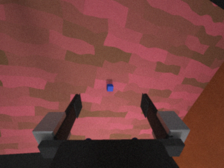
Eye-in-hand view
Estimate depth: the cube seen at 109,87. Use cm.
35.1

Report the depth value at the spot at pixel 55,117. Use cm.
8.6

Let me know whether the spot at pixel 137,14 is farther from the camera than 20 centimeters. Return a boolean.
true

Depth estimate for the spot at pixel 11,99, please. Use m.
0.314

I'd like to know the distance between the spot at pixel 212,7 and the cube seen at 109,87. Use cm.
45.0

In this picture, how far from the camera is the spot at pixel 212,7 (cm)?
32.8

